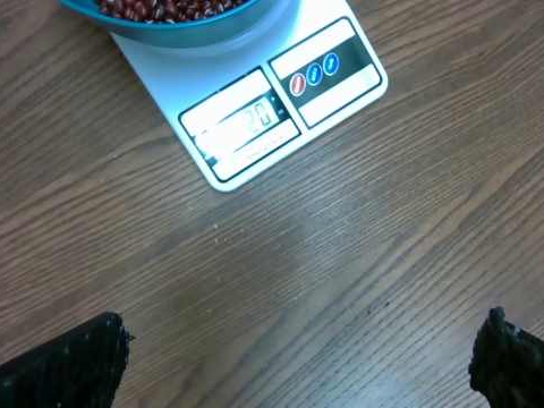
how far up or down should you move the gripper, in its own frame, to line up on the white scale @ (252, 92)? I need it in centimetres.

Move the gripper 3.0 cm up.

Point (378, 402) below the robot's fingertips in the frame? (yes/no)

Yes.

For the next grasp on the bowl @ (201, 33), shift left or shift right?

Left, I think.

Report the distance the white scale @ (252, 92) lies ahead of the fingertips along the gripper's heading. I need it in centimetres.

The white scale @ (252, 92) is 19.4 cm ahead.

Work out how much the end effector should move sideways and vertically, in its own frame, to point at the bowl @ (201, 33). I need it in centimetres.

Move 5.9 cm left and 6.8 cm up.

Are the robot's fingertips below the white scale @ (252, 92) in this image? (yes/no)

Yes.

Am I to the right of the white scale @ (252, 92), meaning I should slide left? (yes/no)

yes

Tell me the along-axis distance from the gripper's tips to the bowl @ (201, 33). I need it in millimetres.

The bowl @ (201, 33) is 156 mm ahead.

